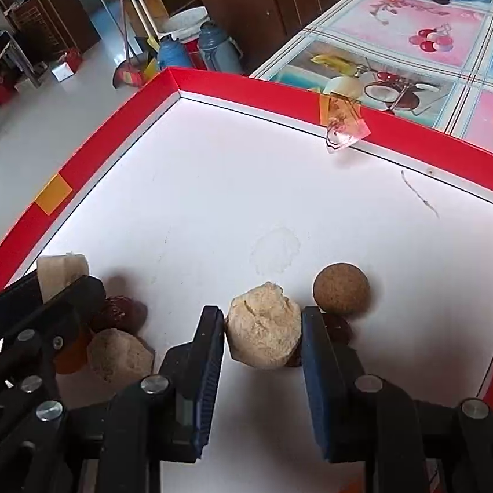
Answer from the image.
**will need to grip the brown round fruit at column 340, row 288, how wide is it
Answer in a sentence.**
To fit around the brown round fruit at column 340, row 288, the fingers should spread 2.2 cm.

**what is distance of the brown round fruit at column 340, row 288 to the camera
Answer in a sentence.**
The depth of the brown round fruit at column 340, row 288 is 13.3 cm.

